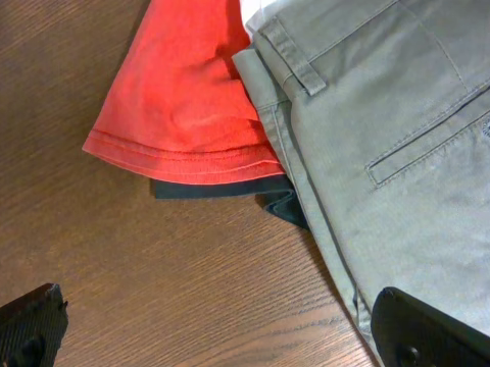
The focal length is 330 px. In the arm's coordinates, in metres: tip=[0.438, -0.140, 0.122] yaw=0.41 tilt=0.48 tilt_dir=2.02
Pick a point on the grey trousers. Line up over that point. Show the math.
Grey trousers: at (397, 86)
Where the gripper would land: (222, 242)
Gap right in the picture ≈ 0.098 m
Gap up in the picture ≈ 0.095 m
Picture right, in the arm's axes = (cos(yaw), sin(yaw)) = (cos(0.41), sin(0.41)) = (0.917, 0.399)
Picture up, in the arm's axes = (-sin(yaw), cos(yaw)) = (-0.399, 0.917)
Move = gap right × picture right + gap up × picture up = 0.098 × (0.917, 0.399) + 0.095 × (-0.399, 0.917) = (0.052, 0.126) m
Target = tip + move = (0.438, -0.140) + (0.052, 0.126) = (0.490, -0.014) m
Length of the move = √(0.052² + 0.126²) = 0.136 m
Lined up before moving (within 0.02 m)? 0.136 ≥ 0.02, so no
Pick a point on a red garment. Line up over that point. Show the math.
Red garment: at (177, 132)
Where the gripper would land: (222, 242)
Gap right in the picture ≈ -0.030 m
Gap up in the picture ≈ 0.074 m
Picture right, in the arm's axes = (cos(yaw), sin(yaw)) = (cos(0.41), sin(0.41)) = (0.917, 0.399)
Picture up, in the arm's axes = (-sin(yaw), cos(yaw)) = (-0.399, 0.917)
Move = gap right × picture right + gap up × picture up = -0.030 × (0.917, 0.399) + 0.074 × (-0.399, 0.917) = (-0.057, 0.056) m
Target = tip + move = (0.438, -0.140) + (-0.057, 0.056) = (0.381, -0.084) m
Length of the move = √((-0.057)² + 0.056²) = 0.080 m
Lined up before moving (within 0.02 m)? 0.080 ≥ 0.02, so no
